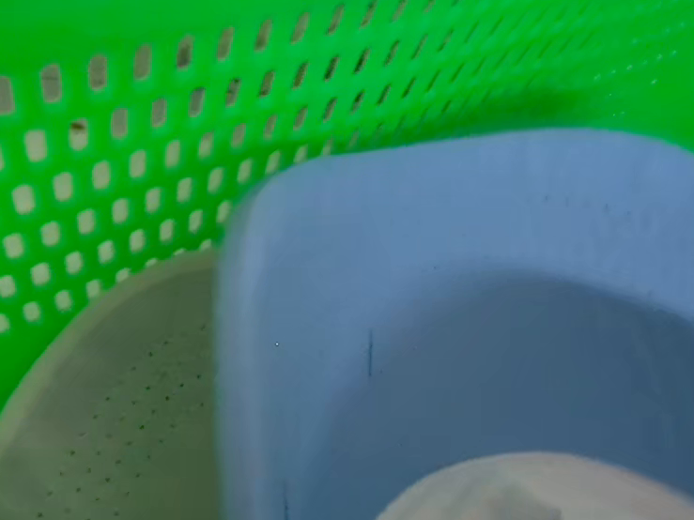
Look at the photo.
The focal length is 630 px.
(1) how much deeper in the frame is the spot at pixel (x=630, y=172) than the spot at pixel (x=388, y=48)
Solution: roughly 3.4 cm
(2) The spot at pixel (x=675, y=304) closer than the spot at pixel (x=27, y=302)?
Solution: no
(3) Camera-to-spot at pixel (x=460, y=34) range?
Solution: roughly 14.5 cm
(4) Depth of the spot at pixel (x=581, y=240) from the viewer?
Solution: roughly 16.8 cm
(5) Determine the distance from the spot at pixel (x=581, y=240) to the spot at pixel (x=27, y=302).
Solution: roughly 13.2 cm
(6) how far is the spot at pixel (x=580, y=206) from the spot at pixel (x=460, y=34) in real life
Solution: roughly 5.1 cm
